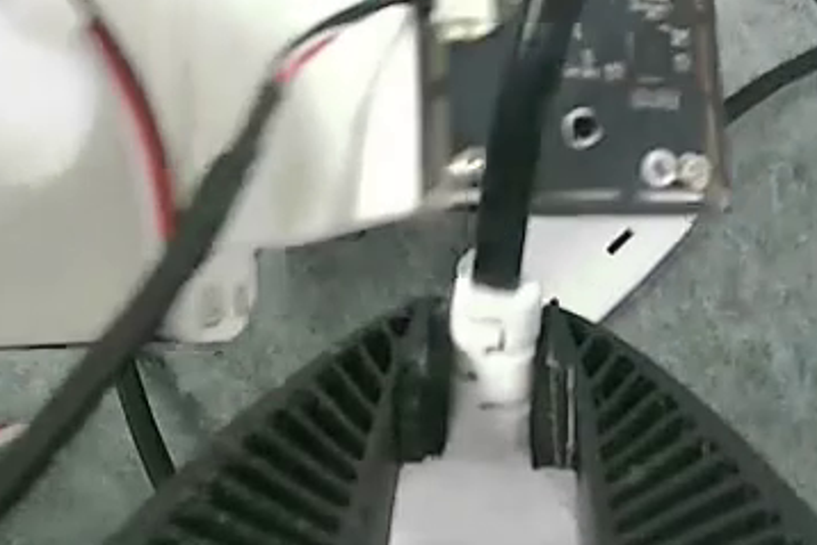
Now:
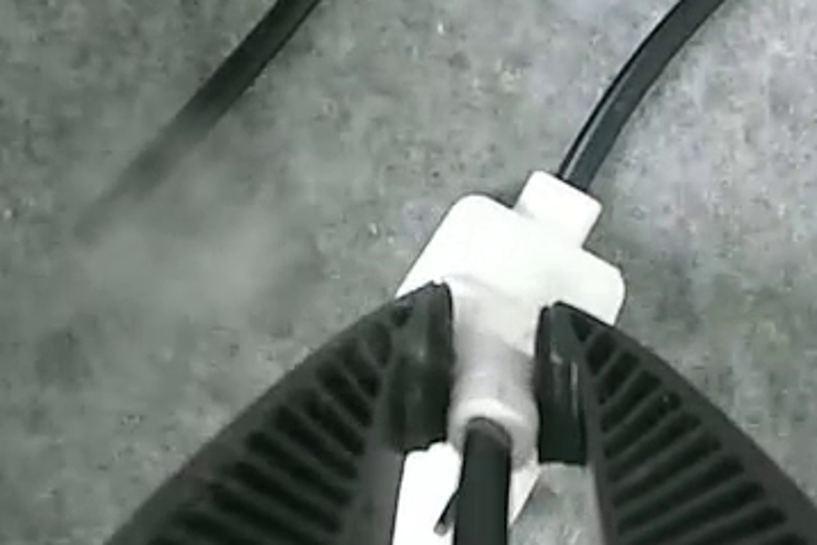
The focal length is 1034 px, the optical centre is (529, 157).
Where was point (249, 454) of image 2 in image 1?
on the gripper
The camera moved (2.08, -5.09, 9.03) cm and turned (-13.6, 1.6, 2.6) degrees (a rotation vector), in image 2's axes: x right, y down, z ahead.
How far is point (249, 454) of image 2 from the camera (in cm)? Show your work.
Match in image 1: it moves with the camera, so can't triangulate
Depth by eye ≈ 9.8 cm
